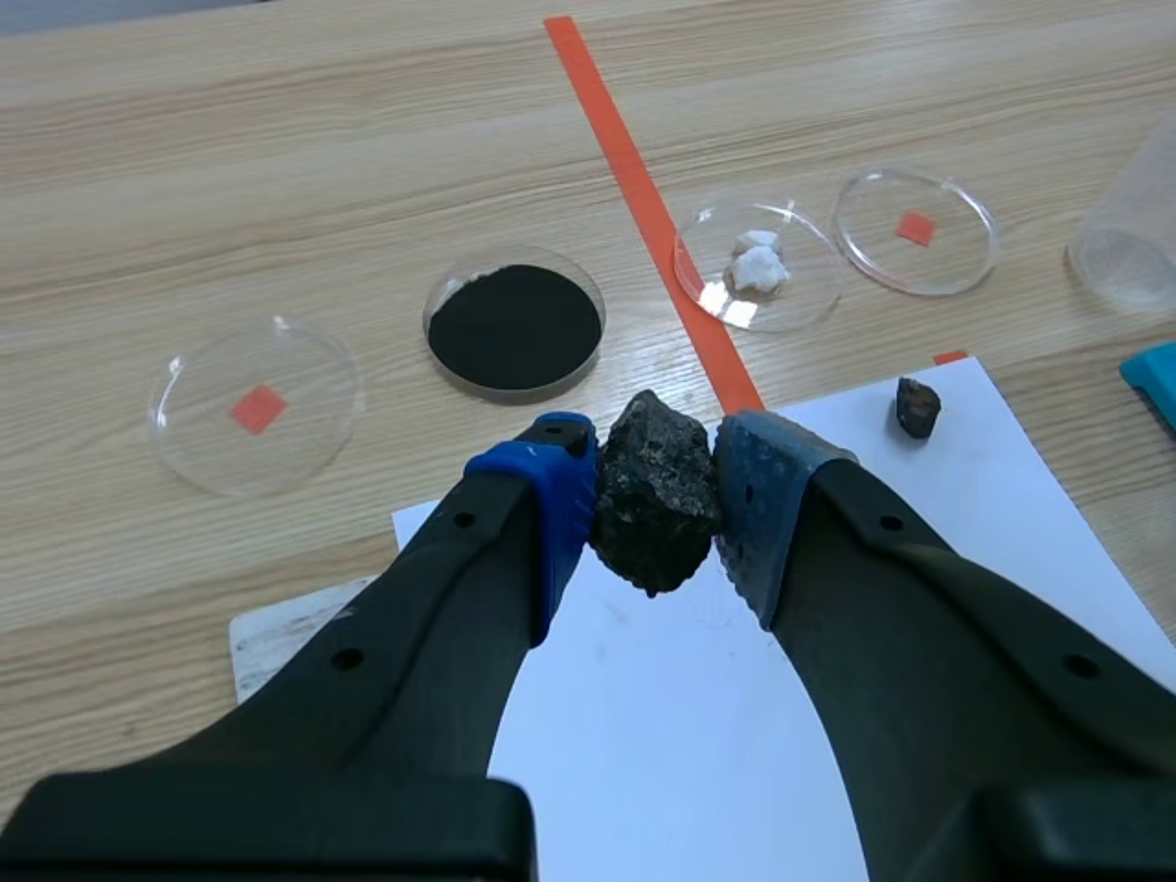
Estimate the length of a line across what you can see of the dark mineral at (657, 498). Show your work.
Real size: about 2.5 cm
Edges: (601, 462), (714, 534)
Apparent size = sqrt((714 - 601)^2 + (534 - 462)^2) = 134 px
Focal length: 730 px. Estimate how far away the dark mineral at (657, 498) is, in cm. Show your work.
Distance from the camera = focal length * real size / apparent size = 730 * 2.5 / 134 = 13.6 cm
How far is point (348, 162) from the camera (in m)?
0.398
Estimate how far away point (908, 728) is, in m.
0.089
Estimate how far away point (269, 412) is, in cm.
32.2
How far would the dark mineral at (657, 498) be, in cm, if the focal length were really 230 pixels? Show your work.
Distance from the camera = focal length * real size / apparent size = 230 * 2.5 / 134 = 4.3 cm
